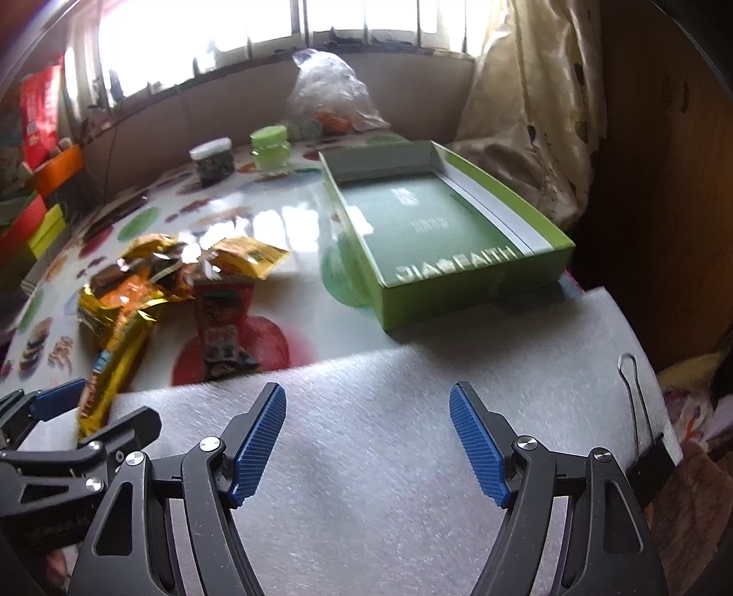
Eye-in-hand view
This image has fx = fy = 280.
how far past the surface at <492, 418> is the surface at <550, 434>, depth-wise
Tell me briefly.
by 2.3cm

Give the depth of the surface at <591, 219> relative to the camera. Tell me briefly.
Somewhere near 52.7cm.

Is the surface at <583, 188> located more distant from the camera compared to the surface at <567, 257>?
yes

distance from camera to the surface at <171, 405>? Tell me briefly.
Around 12.6cm.

